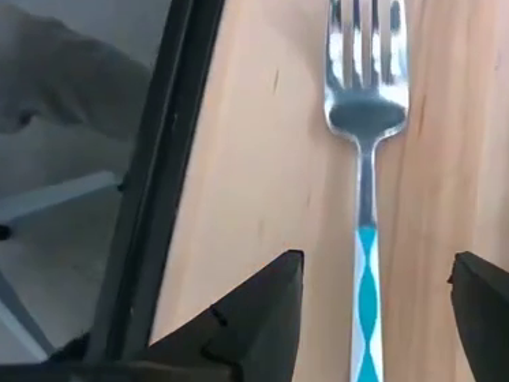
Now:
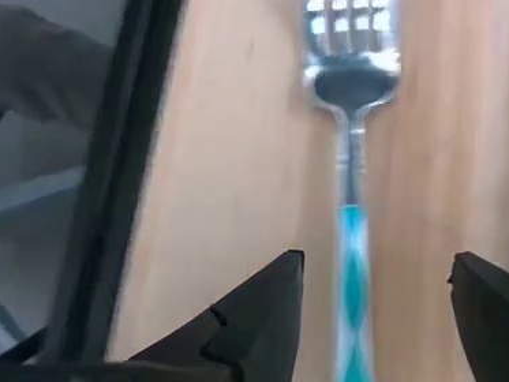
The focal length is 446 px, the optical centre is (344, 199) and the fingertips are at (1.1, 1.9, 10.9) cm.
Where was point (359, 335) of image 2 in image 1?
[370, 343]
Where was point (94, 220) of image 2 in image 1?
[134, 232]
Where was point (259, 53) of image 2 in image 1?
[283, 83]
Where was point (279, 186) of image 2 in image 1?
[301, 205]
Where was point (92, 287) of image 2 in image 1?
[131, 296]
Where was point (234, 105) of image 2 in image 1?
[261, 131]
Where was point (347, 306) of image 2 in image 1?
[359, 317]
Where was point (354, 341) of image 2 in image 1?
[365, 349]
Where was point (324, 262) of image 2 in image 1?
[344, 280]
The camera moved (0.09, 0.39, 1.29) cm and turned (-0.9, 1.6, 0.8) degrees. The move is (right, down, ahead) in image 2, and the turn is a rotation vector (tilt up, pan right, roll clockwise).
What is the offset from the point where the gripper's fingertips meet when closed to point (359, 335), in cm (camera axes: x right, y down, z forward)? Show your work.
Match in image 1: (370, 343)
Lens distortion: small
Without the rotation = (370, 343) rotated by (0.9, -1.6, -0.8) degrees = (359, 335)
Shift in x = 359 − 359 = 0 px, too small to triangulate
Estimated depth ≈ 11.1 cm
Right of the camera = (x − centre x) × depth / focal length = (359 − 344) × 11.1 / 446 = 0.4 cm
Down from the camera = (y − centre y) × depth / focal length = (335 − 199) × 11.1 / 446 = 3.4 cm
Offset = (right, down, depth) − fingertips = (0.4, 3.4, 11.1) − (1.1, 1.9, 10.9) = (-0.7, 1.5, 0.2) cm
Would closing now pinch that exact spot? maybe
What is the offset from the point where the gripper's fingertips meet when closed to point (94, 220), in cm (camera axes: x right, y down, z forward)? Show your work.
Match in image 1: (134, 232)
Lens distortion: small
Without the rotation = (134, 232) rotated by (0.9, -1.6, -0.8) degrees = (119, 228)
Shift in x = 119 − 94 = 25 px
Pixels from centre = 119 − 344 = -225 px
Depth = (focal length × move right − pixels from centre × move ahead) / shift = (446 × 0.09 − (-225) × 1.29) / 25 = (40.14 − (-290.25)) / 25 = 330.39 / 25 = 13.2 cm
Right of the camera = (x − centre x) × depth / focal length = (94 − 344) × 13.2 / 446 = -7.4 cm
Down from the camera = (y − centre y) × depth / focal length = (220 − 199) × 13.2 / 446 = 0.6 cm
Offset = (right, down, depth) − fingertips = (-7.4, 0.6, 13.2) − (1.1, 1.9, 10.9) = (-8.5, -1.3, 2.3) cm
Would closing now pinch that exact spot? no
